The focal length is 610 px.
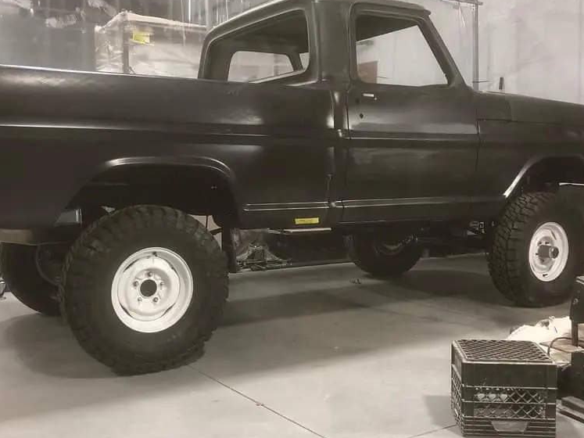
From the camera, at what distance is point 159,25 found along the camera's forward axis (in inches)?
226

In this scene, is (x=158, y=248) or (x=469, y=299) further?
(x=469, y=299)

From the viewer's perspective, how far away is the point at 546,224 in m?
4.80

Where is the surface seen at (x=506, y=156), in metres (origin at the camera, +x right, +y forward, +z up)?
(1.61, 4.67, 0.48)

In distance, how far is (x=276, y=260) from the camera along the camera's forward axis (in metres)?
6.82

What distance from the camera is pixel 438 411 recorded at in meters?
2.83

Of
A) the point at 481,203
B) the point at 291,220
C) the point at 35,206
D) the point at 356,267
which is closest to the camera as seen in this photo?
the point at 35,206

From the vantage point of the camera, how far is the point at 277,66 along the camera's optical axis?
5862 millimetres

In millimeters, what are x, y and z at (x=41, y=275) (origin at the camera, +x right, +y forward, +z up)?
(-1811, 4365, -410)

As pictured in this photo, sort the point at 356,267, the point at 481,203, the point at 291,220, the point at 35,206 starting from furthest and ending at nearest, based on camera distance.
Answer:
the point at 356,267, the point at 481,203, the point at 291,220, the point at 35,206

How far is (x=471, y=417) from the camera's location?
2.57m

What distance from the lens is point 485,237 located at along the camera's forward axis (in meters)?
4.95

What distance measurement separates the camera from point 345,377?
10.8ft

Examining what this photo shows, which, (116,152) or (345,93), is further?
(345,93)

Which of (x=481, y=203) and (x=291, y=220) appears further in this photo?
(x=481, y=203)

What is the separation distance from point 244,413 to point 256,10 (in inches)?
112

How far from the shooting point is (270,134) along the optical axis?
349 centimetres

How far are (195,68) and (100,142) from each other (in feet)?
11.0

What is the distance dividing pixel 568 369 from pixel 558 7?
5822 millimetres

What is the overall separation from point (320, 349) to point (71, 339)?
1.64 m

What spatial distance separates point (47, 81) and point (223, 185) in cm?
113

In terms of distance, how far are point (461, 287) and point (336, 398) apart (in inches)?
122

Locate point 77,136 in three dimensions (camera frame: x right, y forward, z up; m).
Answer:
(-1.04, 2.91, 0.40)
